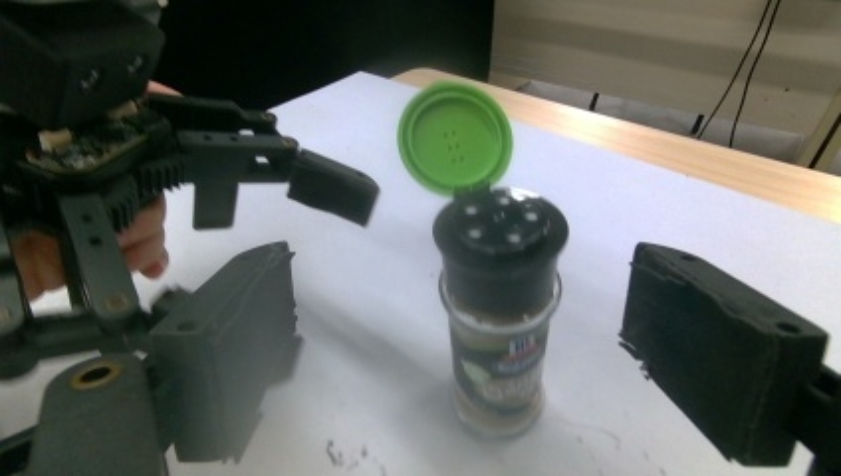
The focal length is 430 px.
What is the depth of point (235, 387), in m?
0.069
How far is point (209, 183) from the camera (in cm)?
17.3
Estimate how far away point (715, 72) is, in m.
1.160
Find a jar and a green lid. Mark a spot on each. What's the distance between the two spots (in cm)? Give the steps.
Jar: pixel (502, 318), depth ≈ 13.6 cm
Green lid: pixel (457, 137), depth ≈ 15.5 cm
Offset across the image ≈ 6.3 cm
Depth offset = 15.5 - 13.6 = 1.9 cm
Total distance = √(offset across the image² + depth offset²) = √(6.3² + 1.9²) = 6.6 cm
